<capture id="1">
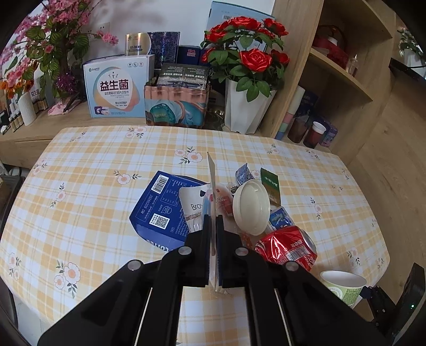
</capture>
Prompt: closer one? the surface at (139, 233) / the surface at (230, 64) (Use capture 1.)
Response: the surface at (139, 233)

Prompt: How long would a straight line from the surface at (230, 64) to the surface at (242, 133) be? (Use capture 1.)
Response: roughly 0.252 metres

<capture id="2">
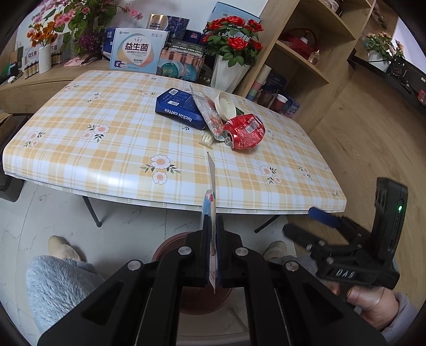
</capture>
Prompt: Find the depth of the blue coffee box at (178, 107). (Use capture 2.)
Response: roughly 0.384 metres

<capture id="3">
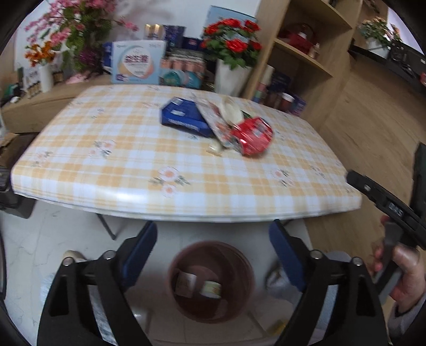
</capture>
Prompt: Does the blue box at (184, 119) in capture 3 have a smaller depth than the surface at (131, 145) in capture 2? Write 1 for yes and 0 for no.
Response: 0

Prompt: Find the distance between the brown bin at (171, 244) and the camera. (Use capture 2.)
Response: roughly 0.462 metres

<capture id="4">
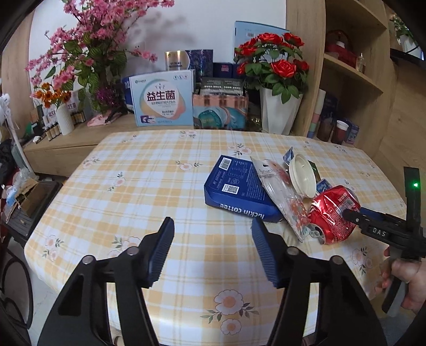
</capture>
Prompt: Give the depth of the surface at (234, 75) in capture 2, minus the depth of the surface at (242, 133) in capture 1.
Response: 0.095 metres

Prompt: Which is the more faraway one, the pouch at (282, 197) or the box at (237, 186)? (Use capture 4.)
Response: the box

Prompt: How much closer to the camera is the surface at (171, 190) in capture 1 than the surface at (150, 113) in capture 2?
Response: 0.122 metres

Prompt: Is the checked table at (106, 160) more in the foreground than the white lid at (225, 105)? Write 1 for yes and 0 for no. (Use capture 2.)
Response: 1

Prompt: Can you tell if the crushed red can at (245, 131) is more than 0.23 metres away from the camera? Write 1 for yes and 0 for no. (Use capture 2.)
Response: 1

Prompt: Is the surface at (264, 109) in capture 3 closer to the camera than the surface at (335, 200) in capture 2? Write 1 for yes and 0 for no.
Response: 0

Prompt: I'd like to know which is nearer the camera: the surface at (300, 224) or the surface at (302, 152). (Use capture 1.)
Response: the surface at (300, 224)

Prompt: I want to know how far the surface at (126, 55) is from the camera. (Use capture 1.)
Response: roughly 0.440 metres

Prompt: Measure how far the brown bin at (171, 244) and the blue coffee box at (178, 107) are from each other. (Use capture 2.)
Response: roughly 0.394 metres

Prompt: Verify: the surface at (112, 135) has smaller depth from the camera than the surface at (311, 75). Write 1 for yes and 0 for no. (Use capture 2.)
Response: 1

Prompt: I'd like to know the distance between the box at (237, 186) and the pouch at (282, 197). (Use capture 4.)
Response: roughly 0.085 metres

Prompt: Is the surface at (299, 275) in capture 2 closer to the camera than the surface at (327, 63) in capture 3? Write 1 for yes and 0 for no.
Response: 1

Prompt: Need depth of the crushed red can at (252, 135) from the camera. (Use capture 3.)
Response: roughly 0.397 metres

